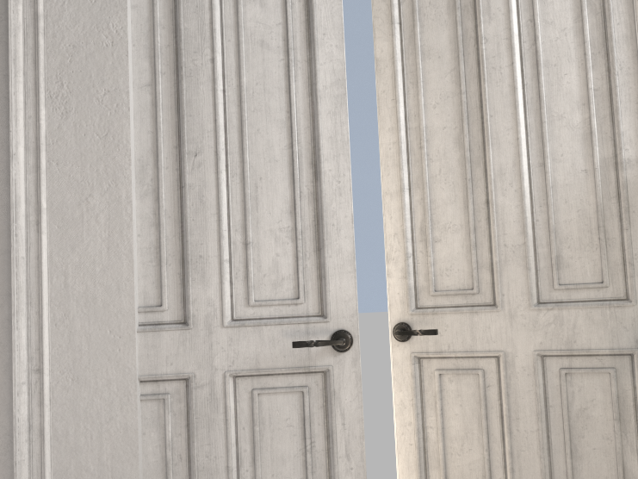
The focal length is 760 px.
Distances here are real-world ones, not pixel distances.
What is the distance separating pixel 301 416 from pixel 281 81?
122cm

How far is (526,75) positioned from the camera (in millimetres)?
2918

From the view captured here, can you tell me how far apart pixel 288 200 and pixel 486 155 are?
82 centimetres

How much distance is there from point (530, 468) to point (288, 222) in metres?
1.29

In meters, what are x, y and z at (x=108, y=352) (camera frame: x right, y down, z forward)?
(-0.74, 0.40, 2.75)

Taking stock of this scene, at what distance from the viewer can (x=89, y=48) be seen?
2828mm

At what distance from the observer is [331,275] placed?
274 cm

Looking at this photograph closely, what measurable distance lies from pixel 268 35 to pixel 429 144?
2.55ft

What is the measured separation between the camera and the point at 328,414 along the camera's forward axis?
2721mm

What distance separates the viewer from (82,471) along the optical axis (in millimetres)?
2723

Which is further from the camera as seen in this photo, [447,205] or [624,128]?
[447,205]

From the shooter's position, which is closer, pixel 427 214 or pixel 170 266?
pixel 170 266

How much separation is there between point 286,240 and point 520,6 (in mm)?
1302

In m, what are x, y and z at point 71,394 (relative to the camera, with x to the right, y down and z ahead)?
(-0.86, 0.54, 2.74)

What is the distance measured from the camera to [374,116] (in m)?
42.6

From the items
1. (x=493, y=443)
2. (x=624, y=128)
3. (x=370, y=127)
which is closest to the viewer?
(x=624, y=128)

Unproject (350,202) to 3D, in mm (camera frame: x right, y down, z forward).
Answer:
(116, -135, 2754)

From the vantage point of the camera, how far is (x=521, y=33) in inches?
115

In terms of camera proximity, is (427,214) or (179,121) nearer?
(179,121)

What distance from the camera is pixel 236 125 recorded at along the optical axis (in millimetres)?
2816

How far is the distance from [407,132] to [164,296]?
3.86ft

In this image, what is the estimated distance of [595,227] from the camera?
9.12ft

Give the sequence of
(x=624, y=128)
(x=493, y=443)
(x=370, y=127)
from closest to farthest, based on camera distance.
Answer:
(x=624, y=128) → (x=493, y=443) → (x=370, y=127)
